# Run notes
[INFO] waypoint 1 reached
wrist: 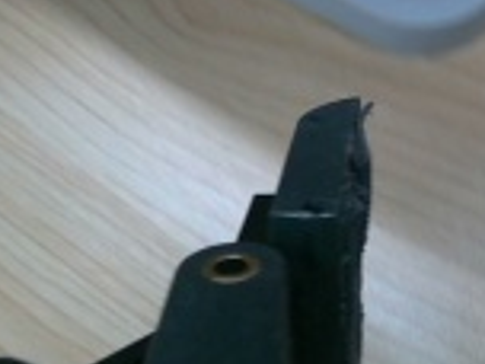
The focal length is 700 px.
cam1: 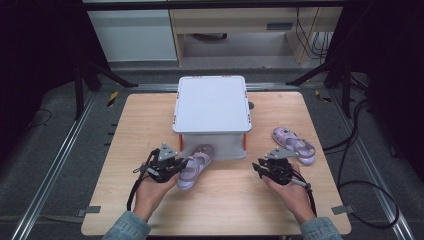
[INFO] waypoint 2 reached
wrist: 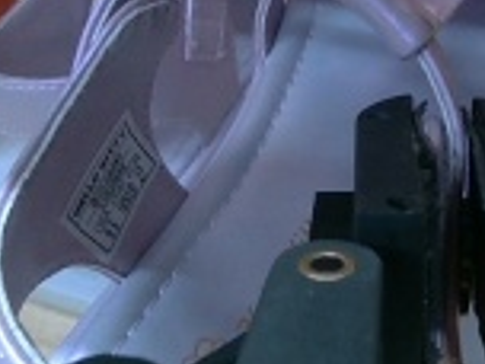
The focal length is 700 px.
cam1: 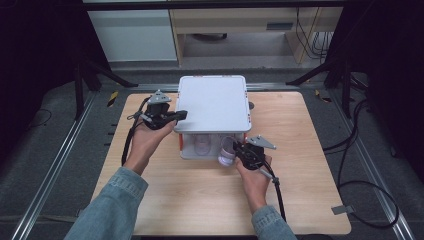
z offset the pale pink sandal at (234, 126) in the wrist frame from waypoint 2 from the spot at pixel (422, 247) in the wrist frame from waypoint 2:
10.2 cm
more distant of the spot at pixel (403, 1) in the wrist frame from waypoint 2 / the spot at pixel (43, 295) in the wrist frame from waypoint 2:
the spot at pixel (43, 295) in the wrist frame from waypoint 2
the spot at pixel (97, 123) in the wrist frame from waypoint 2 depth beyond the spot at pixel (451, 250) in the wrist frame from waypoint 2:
4.8 cm
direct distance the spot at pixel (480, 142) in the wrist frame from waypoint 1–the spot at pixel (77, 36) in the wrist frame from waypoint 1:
11.0 cm
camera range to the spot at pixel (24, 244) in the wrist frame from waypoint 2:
12.1 cm
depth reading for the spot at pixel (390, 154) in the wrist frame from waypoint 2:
8.8 cm
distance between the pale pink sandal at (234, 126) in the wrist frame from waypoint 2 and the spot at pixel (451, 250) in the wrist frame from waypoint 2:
9.6 cm
